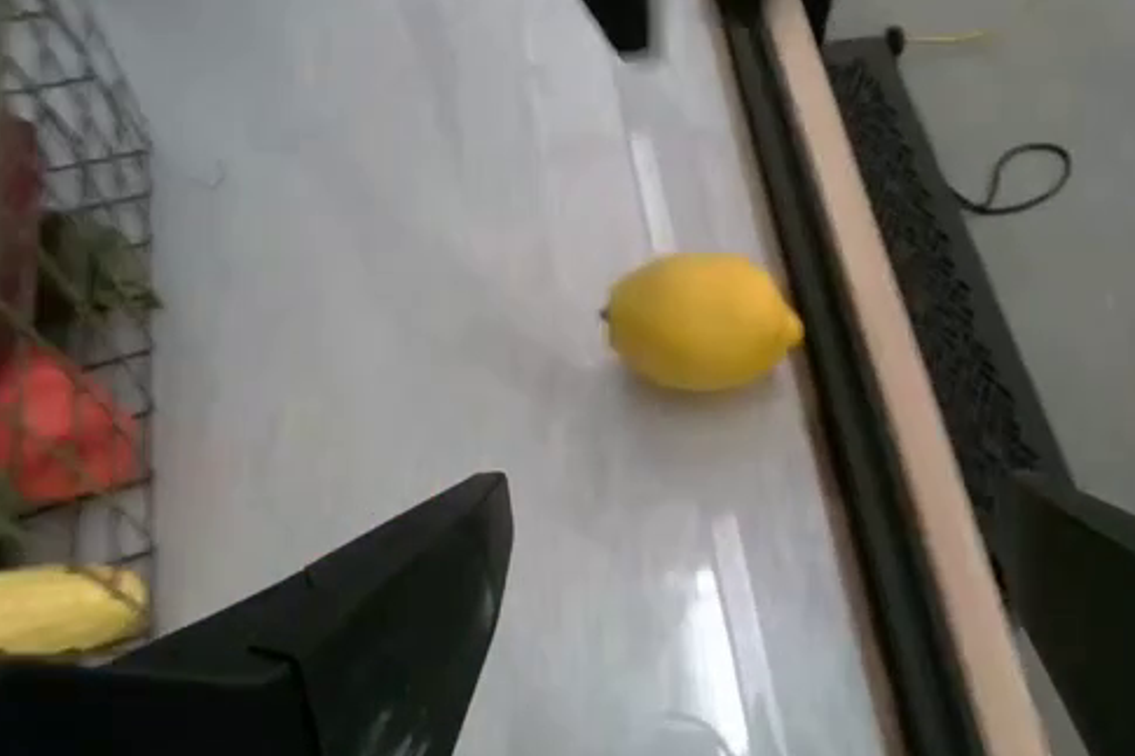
### Can u tell how long the lemon is
Write numbers in words.
seven centimetres

### Would you say the lemon is wider than 2 centimetres? (Y/N)
Y

